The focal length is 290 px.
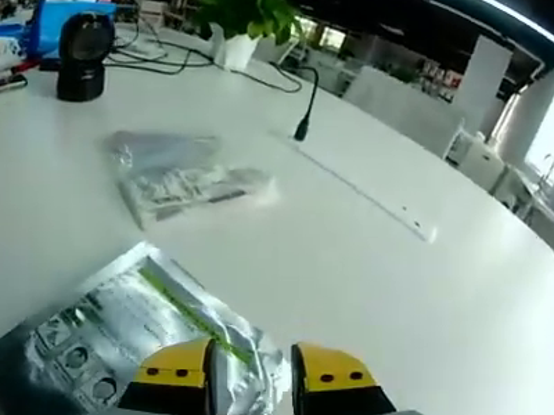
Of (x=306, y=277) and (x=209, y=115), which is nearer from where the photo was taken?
(x=306, y=277)

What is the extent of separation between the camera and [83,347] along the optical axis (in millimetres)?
116

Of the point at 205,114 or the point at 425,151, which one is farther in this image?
the point at 425,151

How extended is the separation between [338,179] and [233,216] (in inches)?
7.71

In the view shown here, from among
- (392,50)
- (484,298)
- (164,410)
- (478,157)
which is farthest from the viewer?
(392,50)

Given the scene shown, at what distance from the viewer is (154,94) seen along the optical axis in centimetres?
44.9

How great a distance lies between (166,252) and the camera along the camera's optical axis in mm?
199

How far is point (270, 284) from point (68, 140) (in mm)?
268

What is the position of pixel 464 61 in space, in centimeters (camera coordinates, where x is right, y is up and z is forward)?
(344.7, 261.8, 405.4)

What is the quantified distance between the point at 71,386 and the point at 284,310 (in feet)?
0.47

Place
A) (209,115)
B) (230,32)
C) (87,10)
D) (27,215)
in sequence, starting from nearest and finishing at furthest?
(27,215) → (209,115) → (87,10) → (230,32)

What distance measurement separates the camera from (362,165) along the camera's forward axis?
48.2 centimetres

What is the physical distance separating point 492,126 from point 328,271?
5.86 meters

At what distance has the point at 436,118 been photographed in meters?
0.88

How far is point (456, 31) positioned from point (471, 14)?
2.708 feet

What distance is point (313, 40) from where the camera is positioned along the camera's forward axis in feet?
17.08

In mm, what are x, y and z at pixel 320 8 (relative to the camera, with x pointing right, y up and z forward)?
(894, 3875, 4754)

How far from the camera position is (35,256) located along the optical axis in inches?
5.83

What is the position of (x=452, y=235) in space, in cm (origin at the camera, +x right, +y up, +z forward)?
(26.6, -4.4, 38.8)

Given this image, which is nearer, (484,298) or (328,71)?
(484,298)

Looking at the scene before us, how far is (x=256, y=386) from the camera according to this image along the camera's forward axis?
141 mm

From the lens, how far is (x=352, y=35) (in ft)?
15.97

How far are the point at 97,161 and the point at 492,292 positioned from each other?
1.609 ft
